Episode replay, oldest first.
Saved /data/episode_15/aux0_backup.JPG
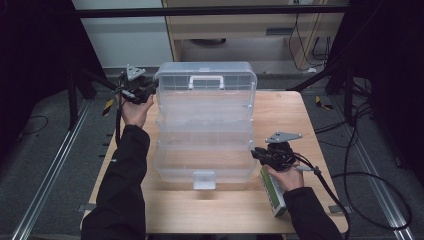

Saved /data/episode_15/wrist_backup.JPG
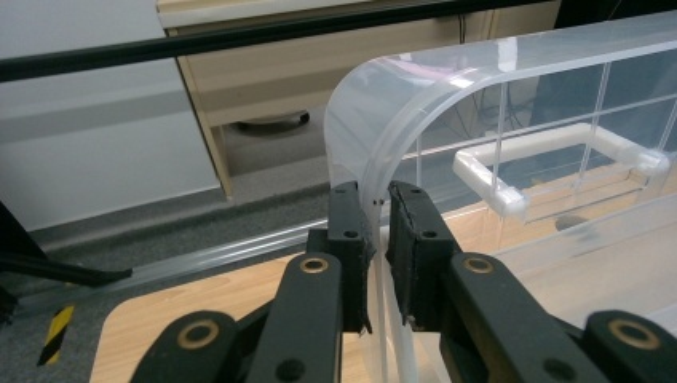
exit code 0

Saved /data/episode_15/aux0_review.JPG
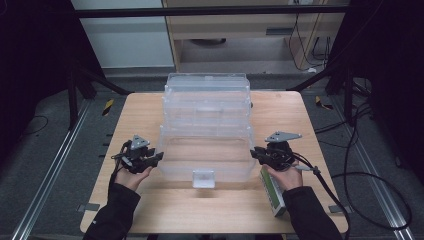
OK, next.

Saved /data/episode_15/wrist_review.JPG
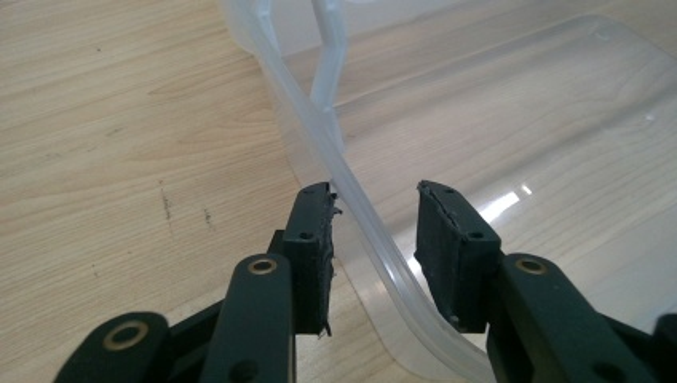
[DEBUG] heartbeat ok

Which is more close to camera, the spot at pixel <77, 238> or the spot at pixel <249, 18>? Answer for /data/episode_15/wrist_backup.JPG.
the spot at pixel <249, 18>
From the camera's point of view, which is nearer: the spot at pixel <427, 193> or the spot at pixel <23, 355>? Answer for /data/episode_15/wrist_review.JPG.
the spot at pixel <427, 193>
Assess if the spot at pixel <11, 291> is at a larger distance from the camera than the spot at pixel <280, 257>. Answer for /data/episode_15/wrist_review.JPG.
yes
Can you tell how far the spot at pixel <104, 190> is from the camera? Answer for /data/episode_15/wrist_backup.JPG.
~1.26 m
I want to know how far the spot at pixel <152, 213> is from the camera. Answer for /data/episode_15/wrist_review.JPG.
~0.20 m
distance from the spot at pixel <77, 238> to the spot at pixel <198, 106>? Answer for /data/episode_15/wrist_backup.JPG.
~0.71 m
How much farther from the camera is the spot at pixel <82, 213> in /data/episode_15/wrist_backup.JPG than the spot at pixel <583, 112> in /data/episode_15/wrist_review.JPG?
1.04 m
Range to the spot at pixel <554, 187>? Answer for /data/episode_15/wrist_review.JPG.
~0.21 m
